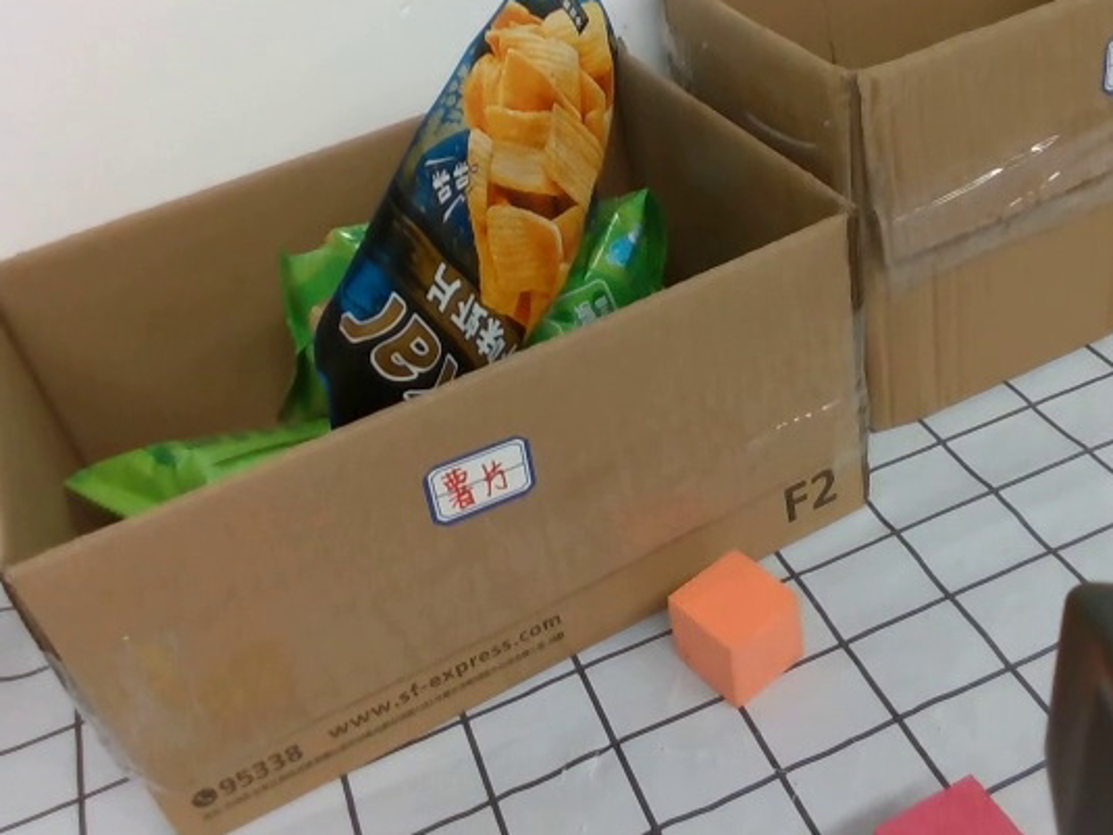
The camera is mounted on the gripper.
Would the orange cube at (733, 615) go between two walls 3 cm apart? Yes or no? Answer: No
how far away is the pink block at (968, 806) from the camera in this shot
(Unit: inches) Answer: Somewhere near 15.5 in.
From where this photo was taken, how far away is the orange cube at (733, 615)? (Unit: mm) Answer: It's about 470 mm away.
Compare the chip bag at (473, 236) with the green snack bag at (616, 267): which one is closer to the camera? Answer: Going with the chip bag.
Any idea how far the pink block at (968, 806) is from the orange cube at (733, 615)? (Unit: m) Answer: Roughly 0.112 m in a straight line.
